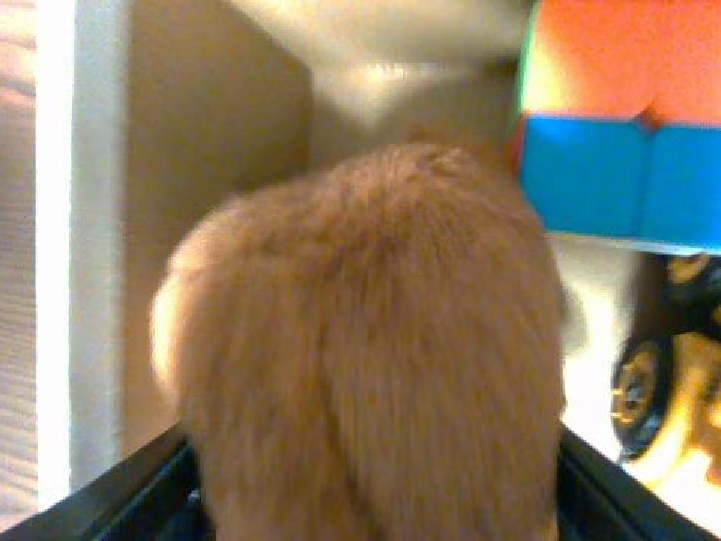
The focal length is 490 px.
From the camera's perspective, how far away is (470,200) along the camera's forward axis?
8.3cm

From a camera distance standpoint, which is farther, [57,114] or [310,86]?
[310,86]

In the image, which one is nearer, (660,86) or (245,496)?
(245,496)

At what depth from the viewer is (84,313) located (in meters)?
0.081

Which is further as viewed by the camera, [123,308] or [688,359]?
[688,359]

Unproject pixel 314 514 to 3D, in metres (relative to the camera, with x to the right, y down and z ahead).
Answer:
(-0.006, 0.033, 0.066)

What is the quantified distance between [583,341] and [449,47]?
0.098 metres

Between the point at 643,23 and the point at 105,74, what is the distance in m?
0.100

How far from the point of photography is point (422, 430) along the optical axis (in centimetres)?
6.8

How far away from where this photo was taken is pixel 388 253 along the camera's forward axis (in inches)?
3.08

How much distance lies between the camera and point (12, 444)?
8.85 inches

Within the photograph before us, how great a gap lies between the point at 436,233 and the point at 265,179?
0.072 meters

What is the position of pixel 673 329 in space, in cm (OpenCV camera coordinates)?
(8.8, 1.7, 13.4)

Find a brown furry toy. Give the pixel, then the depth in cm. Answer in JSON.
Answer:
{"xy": [361, 331], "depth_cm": 7.3}

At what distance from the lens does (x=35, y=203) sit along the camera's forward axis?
20.8 cm

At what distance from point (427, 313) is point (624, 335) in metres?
0.102

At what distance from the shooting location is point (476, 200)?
84 millimetres

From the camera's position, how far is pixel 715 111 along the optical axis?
0.303 ft
